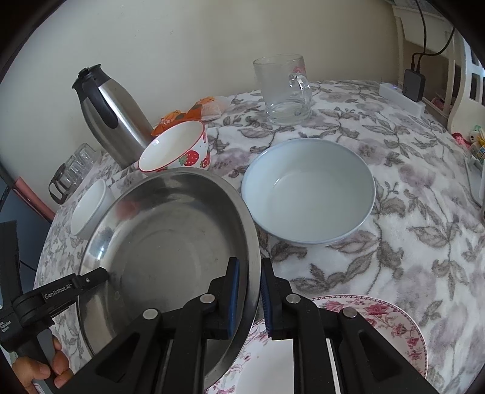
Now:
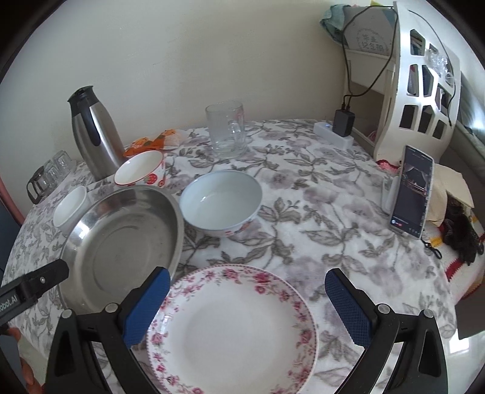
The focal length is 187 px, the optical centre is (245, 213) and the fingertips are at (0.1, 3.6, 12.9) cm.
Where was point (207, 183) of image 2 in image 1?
[280, 157]
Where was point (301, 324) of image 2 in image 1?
[411, 363]
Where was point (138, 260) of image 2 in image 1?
[182, 286]
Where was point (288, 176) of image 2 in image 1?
[377, 147]
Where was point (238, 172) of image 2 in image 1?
[318, 140]
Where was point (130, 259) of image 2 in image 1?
[170, 283]
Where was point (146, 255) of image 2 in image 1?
[193, 280]
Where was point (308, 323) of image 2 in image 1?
[420, 361]
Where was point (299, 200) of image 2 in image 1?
[396, 181]
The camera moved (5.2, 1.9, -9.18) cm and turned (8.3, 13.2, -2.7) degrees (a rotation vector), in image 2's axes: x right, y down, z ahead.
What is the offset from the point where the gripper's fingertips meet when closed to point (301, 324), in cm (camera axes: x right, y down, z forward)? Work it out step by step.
Match in image 1: (411, 363)
Lens distortion: too large to triangulate
Depth ≈ 16.5 cm
Right of the camera ≈ 5.8 cm
Down from the camera ≈ 11.6 cm
From the fingertips = (right, down, depth) - fingertips = (5.8, 11.6, 16.5) - (0.1, 3.6, 12.9) = (5.7, 8.0, 3.6) cm
Between the fingers? no
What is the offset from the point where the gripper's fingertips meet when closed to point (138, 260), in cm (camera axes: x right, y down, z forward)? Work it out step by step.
Match in image 1: (182, 286)
Lens distortion: noticeable, but triangulation still works here
Without the rotation = (182, 286) rotated by (-8.3, -13.2, 2.7) degrees = (117, 326)
Shift in y = 326 - 260 = 66 px
Pixels from centre = 326 - 213 = 113 px
Depth = (focal length × move down - pixels from centre × move ahead) / shift = (187 × 1.9 - 113 × (-9.18)) / 66 = (355.3 - (-1037.34)) / 66 = 1392.64 / 66 = 21.1 cm
Right of the camera ≈ -14.1 cm
Down from the camera ≈ 6.2 cm
From the fingertips = (right, down, depth) - fingertips = (-14.1, 6.2, 21.1) - (0.1, 3.6, 12.9) = (-14.2, 2.6, 8.2) cm
Between the fingers? no
